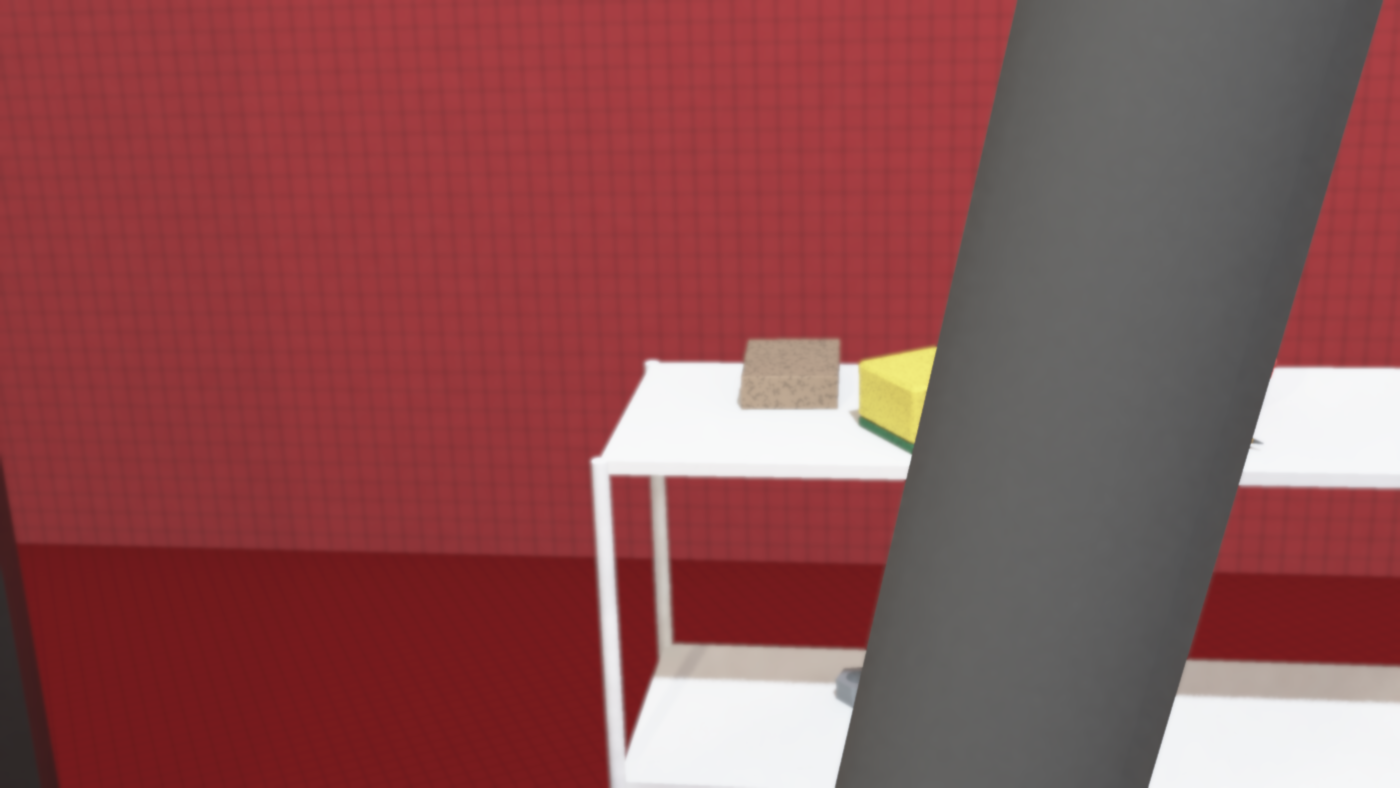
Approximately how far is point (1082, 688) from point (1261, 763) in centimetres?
79.5

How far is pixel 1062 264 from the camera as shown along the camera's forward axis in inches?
8.59

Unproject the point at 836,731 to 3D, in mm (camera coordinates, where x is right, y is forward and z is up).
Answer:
(80, 1014, -198)

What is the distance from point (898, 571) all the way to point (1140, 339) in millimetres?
52

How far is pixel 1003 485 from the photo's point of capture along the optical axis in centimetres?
22.8

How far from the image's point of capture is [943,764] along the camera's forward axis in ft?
0.789

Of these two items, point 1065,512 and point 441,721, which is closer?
point 1065,512

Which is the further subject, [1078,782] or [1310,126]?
[1078,782]

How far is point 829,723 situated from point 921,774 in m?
0.794

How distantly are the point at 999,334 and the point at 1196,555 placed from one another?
0.134 ft

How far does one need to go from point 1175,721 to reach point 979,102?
1.931m

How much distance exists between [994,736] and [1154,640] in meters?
0.025

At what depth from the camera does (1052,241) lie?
0.717 feet

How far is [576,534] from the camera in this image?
3.166m

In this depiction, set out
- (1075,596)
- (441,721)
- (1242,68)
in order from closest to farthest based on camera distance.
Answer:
(1242,68) → (1075,596) → (441,721)

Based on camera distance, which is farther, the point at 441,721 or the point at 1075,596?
the point at 441,721

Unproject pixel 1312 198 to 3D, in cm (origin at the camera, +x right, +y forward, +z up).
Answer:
(7.8, 21.9, 2.5)

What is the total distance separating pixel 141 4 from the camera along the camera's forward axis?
295.6 centimetres

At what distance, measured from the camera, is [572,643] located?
2.846m

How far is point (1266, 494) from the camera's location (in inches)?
116.57

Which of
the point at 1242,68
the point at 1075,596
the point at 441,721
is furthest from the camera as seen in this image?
the point at 441,721

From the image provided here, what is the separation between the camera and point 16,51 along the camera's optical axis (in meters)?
3.014

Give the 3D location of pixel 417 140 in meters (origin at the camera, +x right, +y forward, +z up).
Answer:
(-0.485, 2.966, 0.435)
